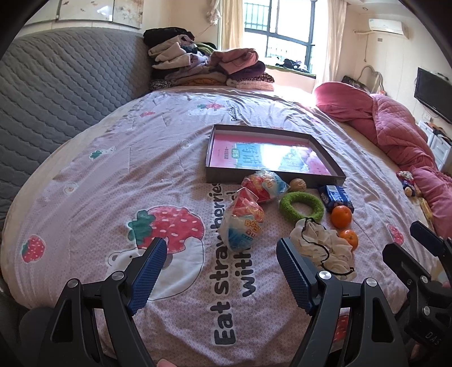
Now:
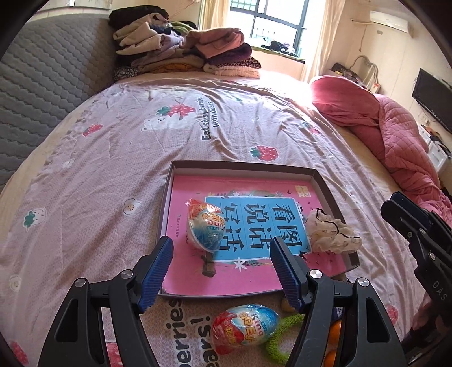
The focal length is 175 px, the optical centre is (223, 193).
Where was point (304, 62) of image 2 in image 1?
[315, 77]
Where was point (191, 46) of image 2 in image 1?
[215, 64]
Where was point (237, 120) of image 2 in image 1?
[255, 113]
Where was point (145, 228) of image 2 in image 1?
[196, 154]
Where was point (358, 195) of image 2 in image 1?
[349, 156]
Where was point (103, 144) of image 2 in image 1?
[159, 120]
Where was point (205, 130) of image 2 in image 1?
[233, 116]
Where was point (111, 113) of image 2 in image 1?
[160, 106]
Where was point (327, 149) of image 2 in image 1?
[324, 131]
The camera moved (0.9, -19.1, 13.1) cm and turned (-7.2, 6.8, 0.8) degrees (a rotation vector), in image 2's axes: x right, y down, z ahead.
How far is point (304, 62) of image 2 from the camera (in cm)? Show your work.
Match in image 1: (315, 77)
Lens distortion: too large to triangulate
Estimated depth ≈ 200.1 cm
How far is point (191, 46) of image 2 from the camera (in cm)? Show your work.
Match in image 1: (215, 64)
Lens distortion: too large to triangulate
Estimated depth ≈ 81.7 cm
